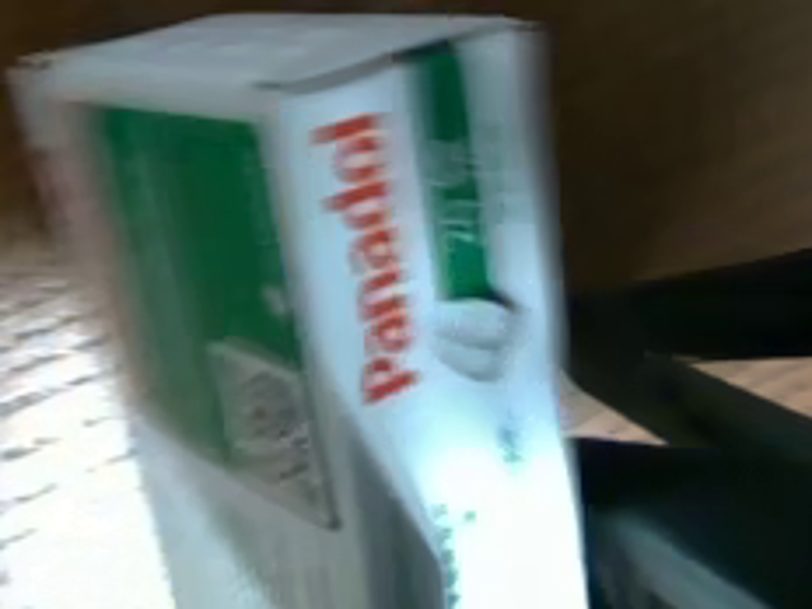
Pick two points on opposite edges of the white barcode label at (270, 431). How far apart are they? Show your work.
Real span ≈ 1.5 cm
Endpoints: (251, 348), (287, 505)
Span in pixels = sqrt((287 - 251)^2 + (505 - 348)^2) = 161 px
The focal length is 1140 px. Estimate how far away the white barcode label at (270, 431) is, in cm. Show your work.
Distance = focal length * real span / span in pixels = 1140 * 1.5 / 161 = 10.6 cm
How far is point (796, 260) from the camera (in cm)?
12.1
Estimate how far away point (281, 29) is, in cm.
11.0
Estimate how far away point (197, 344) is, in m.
0.106
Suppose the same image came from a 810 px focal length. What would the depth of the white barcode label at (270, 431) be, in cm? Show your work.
Distance = focal length * real span / span in pixels = 810 * 1.5 / 161 = 7.5 cm
